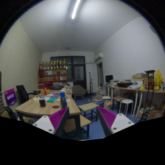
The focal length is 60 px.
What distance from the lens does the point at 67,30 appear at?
6.203 ft

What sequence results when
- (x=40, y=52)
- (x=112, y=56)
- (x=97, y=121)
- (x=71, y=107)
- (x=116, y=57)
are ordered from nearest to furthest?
(x=71, y=107)
(x=97, y=121)
(x=116, y=57)
(x=112, y=56)
(x=40, y=52)

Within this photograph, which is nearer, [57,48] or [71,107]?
[71,107]

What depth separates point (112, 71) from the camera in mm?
2760

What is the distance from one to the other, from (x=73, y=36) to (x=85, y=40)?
0.684 metres

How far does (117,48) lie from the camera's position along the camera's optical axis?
6.887 feet

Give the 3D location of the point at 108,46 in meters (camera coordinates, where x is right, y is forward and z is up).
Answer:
(1.291, 2.669, 1.811)

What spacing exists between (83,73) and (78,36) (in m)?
2.444

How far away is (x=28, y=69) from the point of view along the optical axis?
2.040m

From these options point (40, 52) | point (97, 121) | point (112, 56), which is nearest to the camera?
point (97, 121)

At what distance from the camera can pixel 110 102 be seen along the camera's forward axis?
6.098ft

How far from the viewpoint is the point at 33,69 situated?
8.202 ft

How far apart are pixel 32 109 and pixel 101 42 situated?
153.68 inches

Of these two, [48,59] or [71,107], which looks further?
[48,59]

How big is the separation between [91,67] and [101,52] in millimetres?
1293

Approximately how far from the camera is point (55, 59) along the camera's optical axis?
3.751 metres

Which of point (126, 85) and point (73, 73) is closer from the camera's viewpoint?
point (126, 85)

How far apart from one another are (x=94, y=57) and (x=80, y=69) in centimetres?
145.3

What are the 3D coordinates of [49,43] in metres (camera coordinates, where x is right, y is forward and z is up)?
(-1.719, 2.532, 2.022)

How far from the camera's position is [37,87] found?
3.077 metres

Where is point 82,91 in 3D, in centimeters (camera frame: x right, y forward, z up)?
(-0.3, 342.2, -51.1)

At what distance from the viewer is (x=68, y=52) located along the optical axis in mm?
3951

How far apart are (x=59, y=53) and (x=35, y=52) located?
5.494ft
